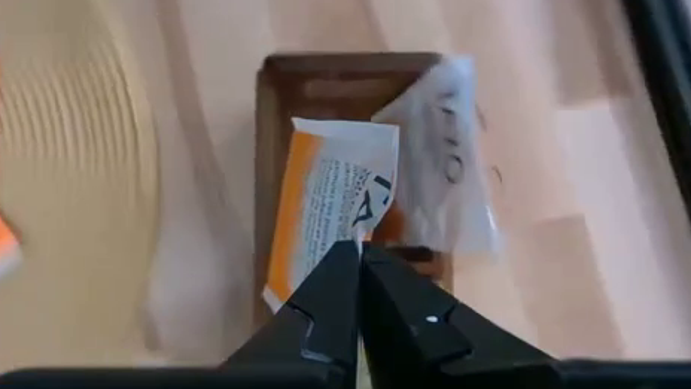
est. distance the surface at <451, 212> to the orange-and-white tea sachet at <326, 210>: 0.06m
nearest pick (the orange-and-white tea sachet at <326, 210>, the surface at <596, 254>): the orange-and-white tea sachet at <326, 210>
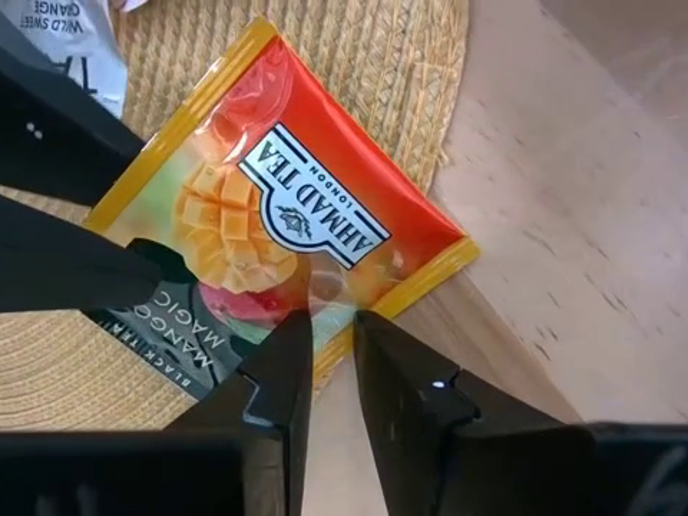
est. distance the surface at <55, 80> to the orange tea sachet at <300, 171>: 0.06m
